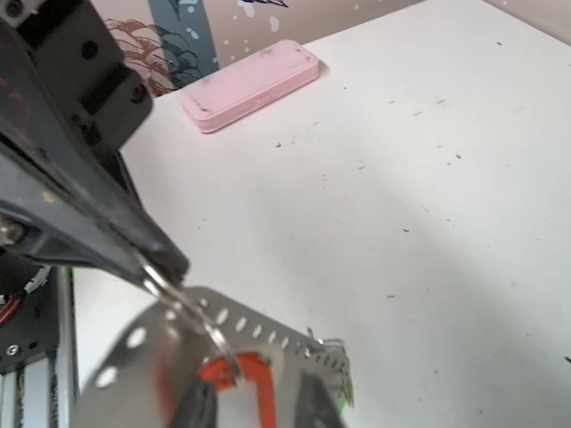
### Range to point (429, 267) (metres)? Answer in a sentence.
Measured from the camera, point (429, 267) is 0.460m away.

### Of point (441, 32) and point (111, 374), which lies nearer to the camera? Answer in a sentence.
Depth-wise, of point (441, 32) and point (111, 374), the nearer is point (111, 374).

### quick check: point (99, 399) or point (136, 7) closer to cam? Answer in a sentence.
For point (99, 399) versus point (136, 7), closer to the camera is point (99, 399).

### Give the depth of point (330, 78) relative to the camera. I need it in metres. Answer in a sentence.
The camera sees point (330, 78) at a depth of 0.669m.

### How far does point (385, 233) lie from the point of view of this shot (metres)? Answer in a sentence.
From where the picture was taken, point (385, 233) is about 0.489m away.

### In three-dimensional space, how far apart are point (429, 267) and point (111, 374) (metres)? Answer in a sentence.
Measured point to point, point (429, 267) and point (111, 374) are 0.390m apart.

